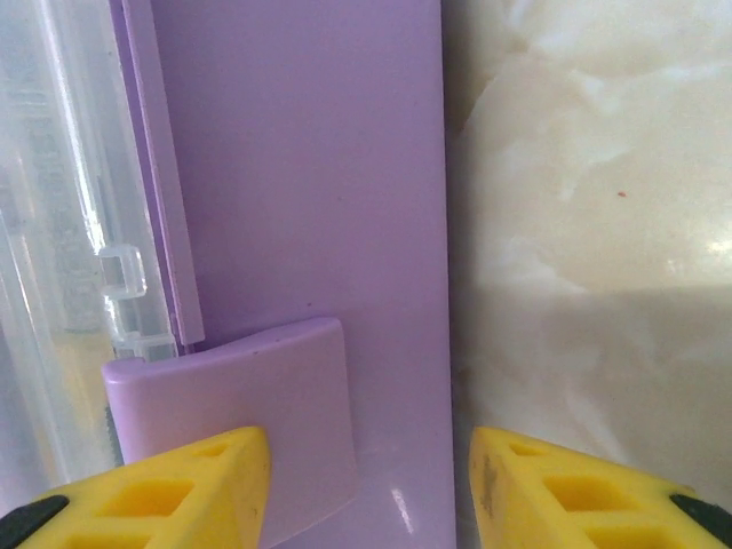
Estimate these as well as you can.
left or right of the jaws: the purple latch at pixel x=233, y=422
left
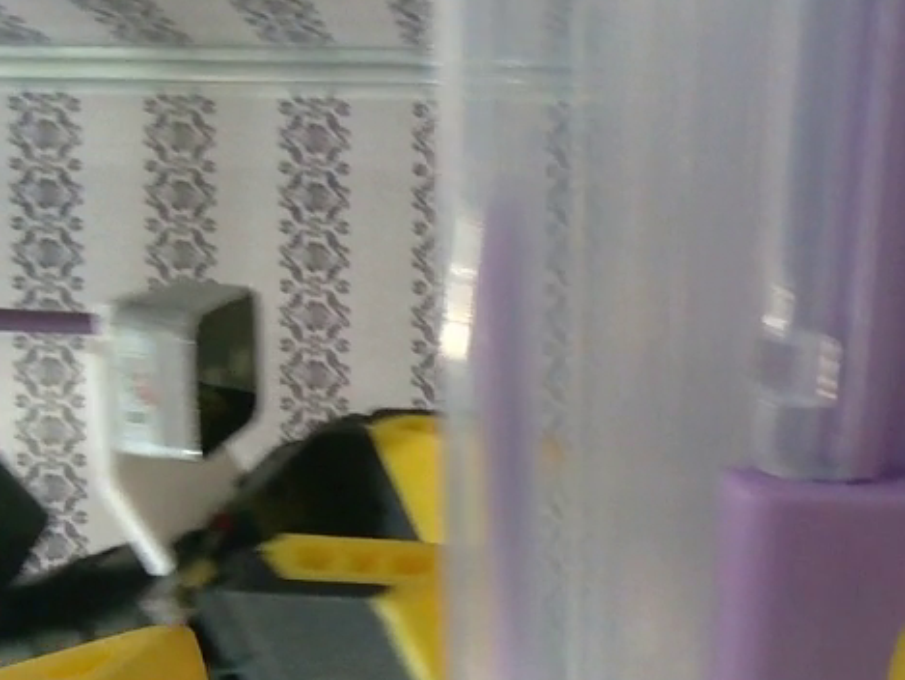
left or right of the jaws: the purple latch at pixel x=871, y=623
right
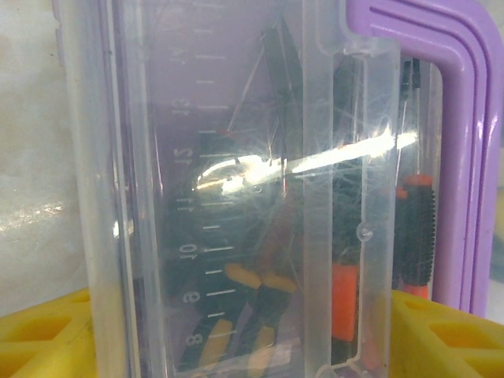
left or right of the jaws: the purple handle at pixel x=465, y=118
right
